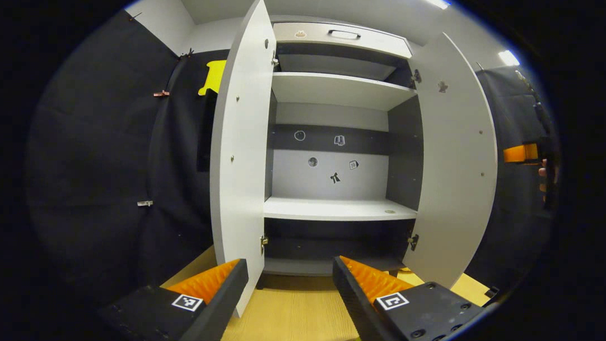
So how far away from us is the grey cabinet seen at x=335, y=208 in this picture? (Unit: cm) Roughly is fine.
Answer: 56 cm.
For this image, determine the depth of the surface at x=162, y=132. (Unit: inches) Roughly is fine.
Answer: 30 in.
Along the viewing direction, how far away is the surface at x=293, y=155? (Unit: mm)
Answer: 729 mm.
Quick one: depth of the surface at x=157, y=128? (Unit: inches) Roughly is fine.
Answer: 29 in.
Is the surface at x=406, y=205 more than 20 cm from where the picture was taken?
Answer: Yes.
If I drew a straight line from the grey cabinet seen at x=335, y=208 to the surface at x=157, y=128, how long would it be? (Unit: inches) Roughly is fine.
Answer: 40 in.
